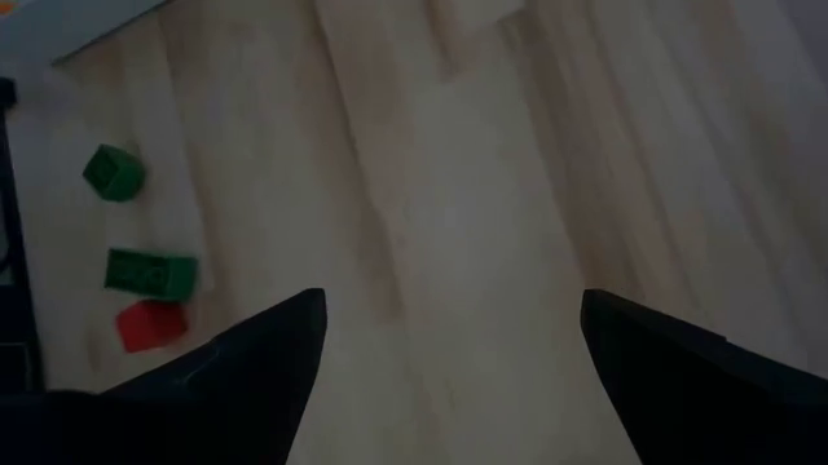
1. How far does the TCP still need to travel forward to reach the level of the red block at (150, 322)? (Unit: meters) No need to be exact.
0.16
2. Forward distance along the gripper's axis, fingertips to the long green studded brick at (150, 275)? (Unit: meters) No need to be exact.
0.18
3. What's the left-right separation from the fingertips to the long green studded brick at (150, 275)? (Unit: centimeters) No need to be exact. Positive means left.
21
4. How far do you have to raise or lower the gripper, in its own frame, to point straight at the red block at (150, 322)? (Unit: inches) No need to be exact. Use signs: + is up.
-4
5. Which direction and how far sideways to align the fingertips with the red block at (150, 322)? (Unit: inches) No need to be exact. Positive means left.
8
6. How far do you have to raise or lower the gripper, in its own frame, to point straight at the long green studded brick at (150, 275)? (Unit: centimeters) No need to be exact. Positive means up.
-8
